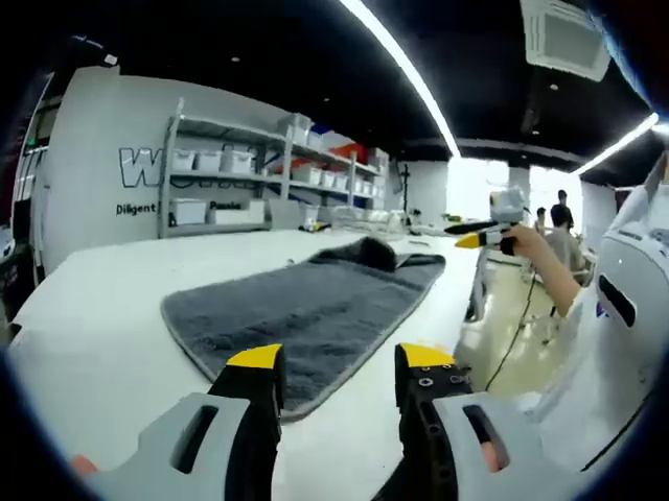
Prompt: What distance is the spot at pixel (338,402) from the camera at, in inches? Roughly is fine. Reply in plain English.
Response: The range from the camera to the spot at pixel (338,402) is 6 in.

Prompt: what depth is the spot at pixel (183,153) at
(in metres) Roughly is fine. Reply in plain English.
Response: The estimated depth of the spot at pixel (183,153) from the camera is 1.72 m.

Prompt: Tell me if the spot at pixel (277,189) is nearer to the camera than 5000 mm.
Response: Yes.

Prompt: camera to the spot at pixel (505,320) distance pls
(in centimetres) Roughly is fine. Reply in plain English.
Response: Relative to the camera, the spot at pixel (505,320) sits at a depth of 191 cm.

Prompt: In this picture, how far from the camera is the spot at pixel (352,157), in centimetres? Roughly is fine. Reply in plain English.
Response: The distance between the lens and the spot at pixel (352,157) is 381 cm.

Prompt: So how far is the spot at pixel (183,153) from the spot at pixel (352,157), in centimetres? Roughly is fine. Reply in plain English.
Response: From the spot at pixel (183,153) to the spot at pixel (352,157) it is 288 cm.

